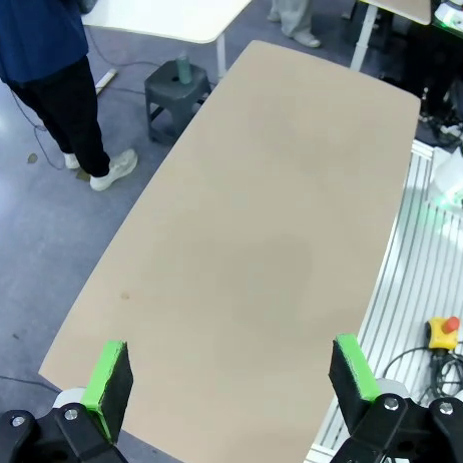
Looking through the camera, the bare beige table at <262, 220> is about 84.6 cm away.
Width-wise, the bare beige table at <262, 220> comes in at 59.7 cm.
